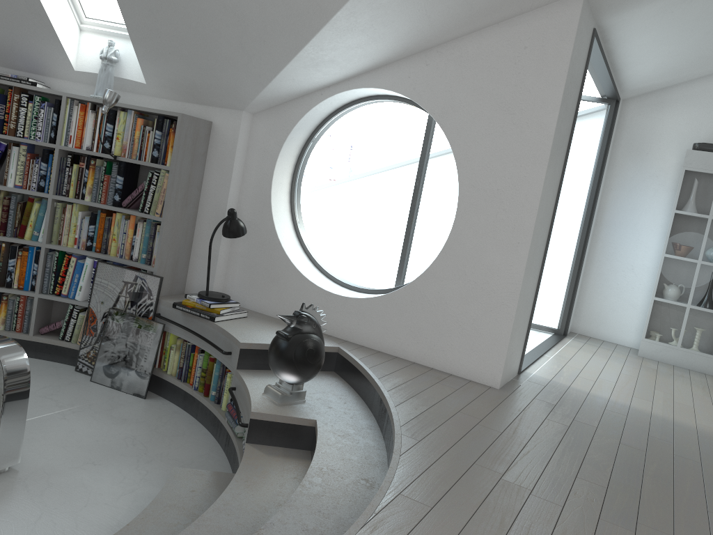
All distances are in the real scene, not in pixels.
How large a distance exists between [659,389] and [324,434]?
2.92m

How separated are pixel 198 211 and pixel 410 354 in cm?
200

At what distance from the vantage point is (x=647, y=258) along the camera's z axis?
622cm

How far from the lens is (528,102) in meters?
3.79

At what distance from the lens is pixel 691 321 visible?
2521cm

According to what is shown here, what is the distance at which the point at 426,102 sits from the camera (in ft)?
13.4

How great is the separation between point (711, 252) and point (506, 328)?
24926 mm

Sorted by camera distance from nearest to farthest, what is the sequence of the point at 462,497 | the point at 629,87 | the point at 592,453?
1. the point at 462,497
2. the point at 592,453
3. the point at 629,87

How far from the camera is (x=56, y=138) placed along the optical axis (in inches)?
182

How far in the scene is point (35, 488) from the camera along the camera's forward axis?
121 inches

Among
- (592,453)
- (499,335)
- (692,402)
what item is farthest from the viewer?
(692,402)

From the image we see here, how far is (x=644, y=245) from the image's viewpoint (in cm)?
623

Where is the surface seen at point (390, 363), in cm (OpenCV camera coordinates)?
(22, 74, 398)

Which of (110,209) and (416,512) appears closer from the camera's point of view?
(416,512)

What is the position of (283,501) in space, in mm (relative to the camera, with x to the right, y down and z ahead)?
(-324, 1116, 2724)

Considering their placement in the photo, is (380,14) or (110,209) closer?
(380,14)

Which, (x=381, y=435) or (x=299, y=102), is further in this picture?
(x=299, y=102)

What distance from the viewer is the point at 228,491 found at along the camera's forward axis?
272 centimetres

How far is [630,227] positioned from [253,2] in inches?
178

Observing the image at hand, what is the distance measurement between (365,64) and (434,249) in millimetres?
37399

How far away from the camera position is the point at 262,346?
12.8ft

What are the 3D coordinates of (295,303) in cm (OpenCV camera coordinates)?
(-45, 40, 456)

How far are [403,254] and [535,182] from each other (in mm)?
18232
